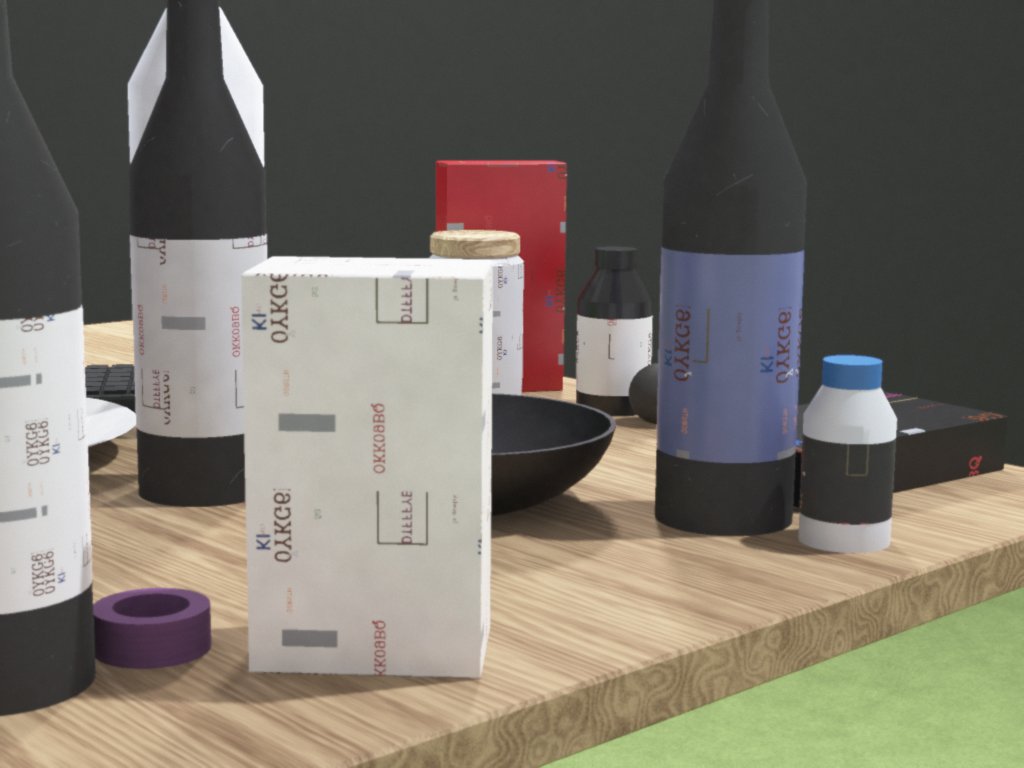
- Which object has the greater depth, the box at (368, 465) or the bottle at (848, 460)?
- the bottle
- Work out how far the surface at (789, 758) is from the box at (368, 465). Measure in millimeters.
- 2187 millimetres
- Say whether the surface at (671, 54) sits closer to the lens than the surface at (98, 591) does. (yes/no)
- no
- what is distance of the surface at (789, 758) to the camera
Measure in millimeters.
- 2690 millimetres
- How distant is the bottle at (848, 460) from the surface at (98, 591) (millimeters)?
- 376 millimetres
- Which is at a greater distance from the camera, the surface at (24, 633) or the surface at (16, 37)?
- the surface at (16, 37)
